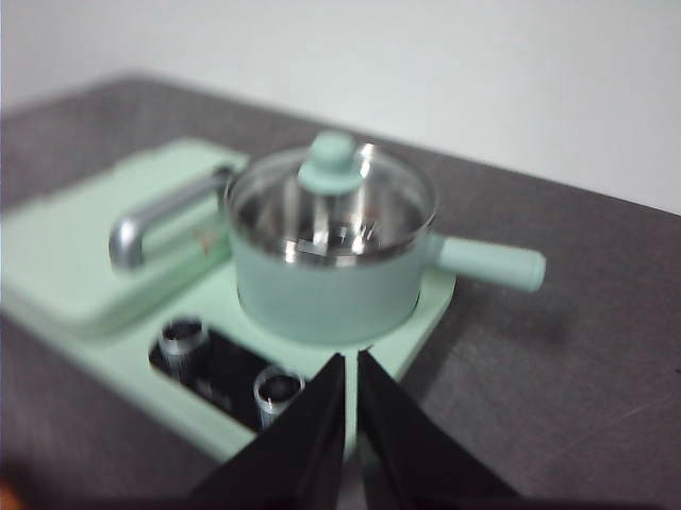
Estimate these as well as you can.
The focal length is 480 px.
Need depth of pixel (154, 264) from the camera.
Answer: 37.2 cm
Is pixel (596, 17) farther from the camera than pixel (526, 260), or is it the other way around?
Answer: Pixel (596, 17)
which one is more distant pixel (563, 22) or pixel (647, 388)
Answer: Pixel (563, 22)
